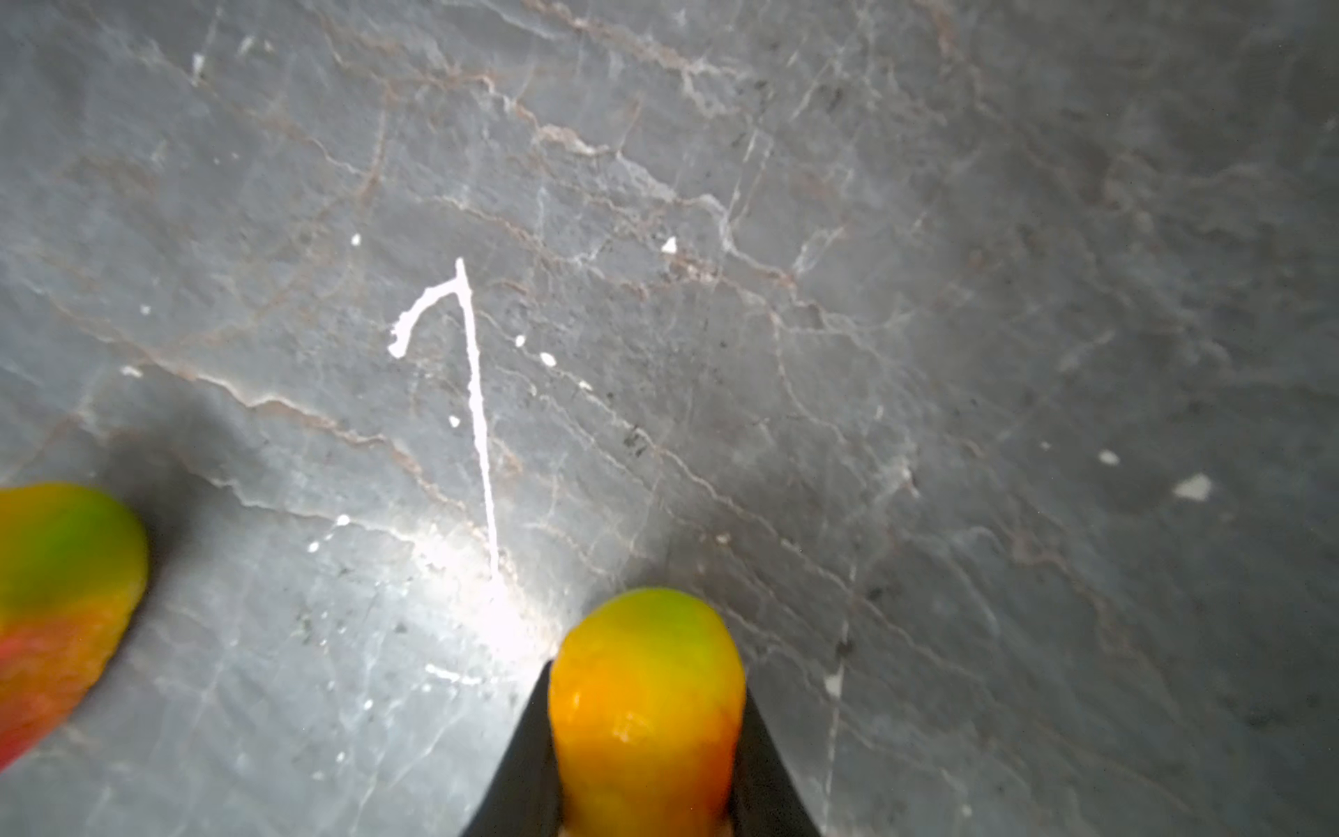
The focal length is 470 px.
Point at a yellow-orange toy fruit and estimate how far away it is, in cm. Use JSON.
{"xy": [671, 777], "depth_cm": 6.5}
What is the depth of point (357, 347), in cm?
10.2
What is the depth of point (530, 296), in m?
0.097
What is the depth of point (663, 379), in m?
0.095
